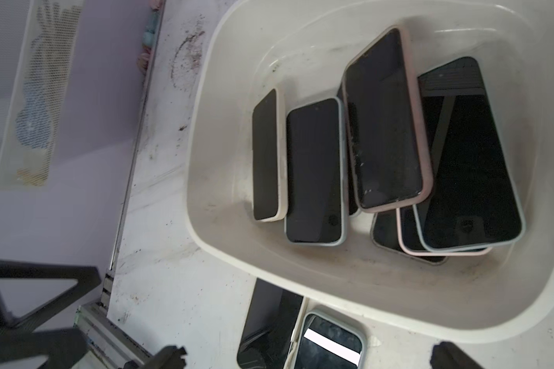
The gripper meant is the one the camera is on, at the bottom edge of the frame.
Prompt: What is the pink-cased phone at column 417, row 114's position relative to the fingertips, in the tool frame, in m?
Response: 0.093 meters to the right, 0.056 meters up, 0.170 meters forward

